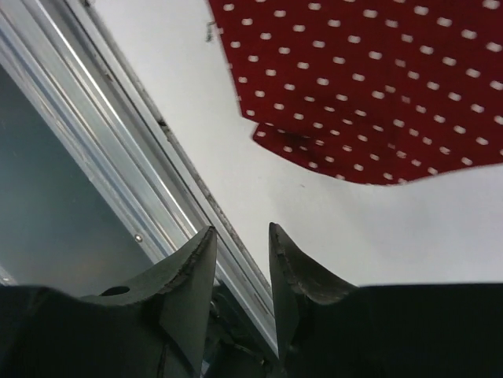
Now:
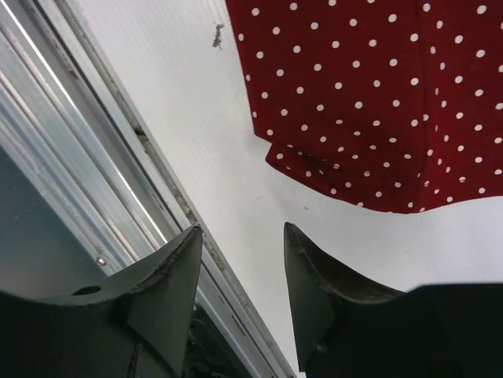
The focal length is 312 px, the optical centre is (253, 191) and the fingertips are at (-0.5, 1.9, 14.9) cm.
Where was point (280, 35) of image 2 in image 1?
[252, 25]
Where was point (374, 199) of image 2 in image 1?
[353, 172]
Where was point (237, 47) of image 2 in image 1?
[220, 40]
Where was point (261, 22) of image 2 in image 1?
[235, 15]
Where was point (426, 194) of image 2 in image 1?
[403, 165]
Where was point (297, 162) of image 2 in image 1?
[278, 139]
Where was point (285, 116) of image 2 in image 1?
[263, 97]
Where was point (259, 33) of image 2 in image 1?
[234, 25]
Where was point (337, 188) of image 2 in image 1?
[318, 162]
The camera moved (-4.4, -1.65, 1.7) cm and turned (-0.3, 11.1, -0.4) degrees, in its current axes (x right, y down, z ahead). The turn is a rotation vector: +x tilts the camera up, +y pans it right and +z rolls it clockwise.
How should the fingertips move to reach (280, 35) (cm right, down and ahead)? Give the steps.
In image 1: (252, 25)
Lens distortion: small
Without the rotation = (252, 25) rotated by (0.3, -11.1, 0.4) degrees = (192, 19)
Parallax in x = 192 − 280 = -88 px
Pixels from centre = 192 − 253 = -61 px
Depth = (focal length × move right − pixels from centre × move ahead) ÷ parallax = (312 × (-4.4) − (-61) × 1.7) ÷ (-88) = (-1372.8 − (-103.7)) ÷ (-88) = -1269.1 ÷ (-88) = 14.4 cm
Right of the camera = (x − centre x) × depth ÷ focal length = (280 − 253) × 14.4 ÷ 312 = 1.2 cm
Down from the camera = (y − centre y) × depth ÷ focal length = (35 − 191) × 14.4 ÷ 312 = -7.2 cm
From the fingertips = (right, down, depth) − fingertips = (1.2, -7.2, 14.4) − (-0.5, 1.9, 14.9) = (1.7, -9.1, -0.5) cm
Between the fingers? no
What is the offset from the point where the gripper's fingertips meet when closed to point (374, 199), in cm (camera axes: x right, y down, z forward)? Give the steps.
In image 1: (353, 172)
Lens distortion: small
Without the rotation = (353, 172) rotated by (0.3, -11.1, 0.4) degrees = (290, 172)
Parallax in x = 290 − 374 = -84 px
Pixels from centre = 290 − 253 = 37 px
Depth = (focal length × move right − pixels from centre × move ahead) ÷ parallax = (312 × (-4.4) − 37 × 1.7) ÷ (-84) = (-1372.8 − 62.9) ÷ (-84) = -1435.7 ÷ (-84) = 17.1 cm
Right of the camera = (x − centre x) × depth ÷ focal length = (374 − 253) × 17.1 ÷ 312 = 6.6 cm
Down from the camera = (y − centre y) × depth ÷ focal length = (199 − 191) × 17.1 ÷ 312 = 0.4 cm
From the fingertips = (right, down, depth) − fingertips = (6.6, 0.4, 17.1) − (-0.5, 1.9, 14.9) = (7.1, -1.5, 2.2) cm
Between the fingers? no
